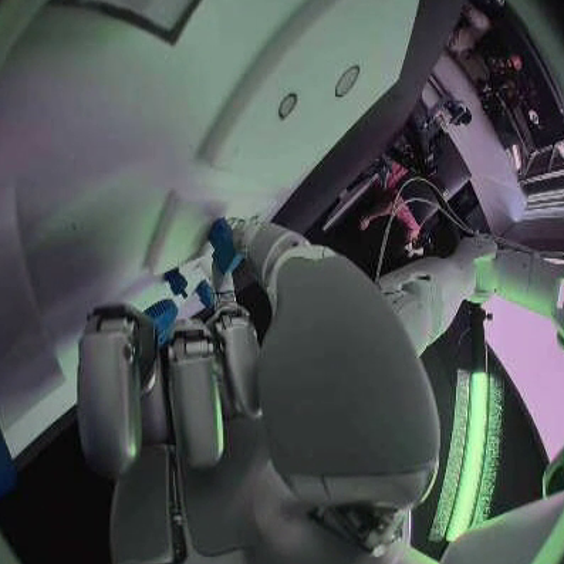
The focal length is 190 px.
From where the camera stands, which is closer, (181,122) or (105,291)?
(181,122)

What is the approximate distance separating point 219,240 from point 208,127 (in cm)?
6.8

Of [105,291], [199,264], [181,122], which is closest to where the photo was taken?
[181,122]

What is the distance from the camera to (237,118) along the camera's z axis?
71mm

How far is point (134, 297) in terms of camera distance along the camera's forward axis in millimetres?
112

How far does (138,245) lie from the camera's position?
0.273 feet

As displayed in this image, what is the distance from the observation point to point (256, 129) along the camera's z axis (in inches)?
3.37

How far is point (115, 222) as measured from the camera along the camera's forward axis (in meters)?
0.061

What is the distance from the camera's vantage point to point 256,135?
0.292ft

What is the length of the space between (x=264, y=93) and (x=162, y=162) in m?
0.048

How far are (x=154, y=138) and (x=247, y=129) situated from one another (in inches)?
1.75

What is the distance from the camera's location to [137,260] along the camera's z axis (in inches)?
3.55

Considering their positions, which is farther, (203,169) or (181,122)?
(203,169)

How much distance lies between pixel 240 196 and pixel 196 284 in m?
0.116

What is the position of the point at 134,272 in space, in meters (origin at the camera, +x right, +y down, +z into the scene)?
(-0.088, -0.006, 0.094)

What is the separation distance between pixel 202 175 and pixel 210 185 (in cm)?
1.0

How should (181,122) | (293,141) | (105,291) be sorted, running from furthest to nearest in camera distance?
(293,141), (105,291), (181,122)

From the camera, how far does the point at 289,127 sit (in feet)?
0.340

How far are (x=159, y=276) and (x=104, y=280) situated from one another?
52 mm

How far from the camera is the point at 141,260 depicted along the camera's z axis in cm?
9.4

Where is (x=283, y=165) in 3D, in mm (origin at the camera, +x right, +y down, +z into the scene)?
(2, -74, 143)

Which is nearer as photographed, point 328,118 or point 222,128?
point 222,128

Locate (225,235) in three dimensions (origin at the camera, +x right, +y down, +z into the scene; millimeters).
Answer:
(-38, -26, 125)
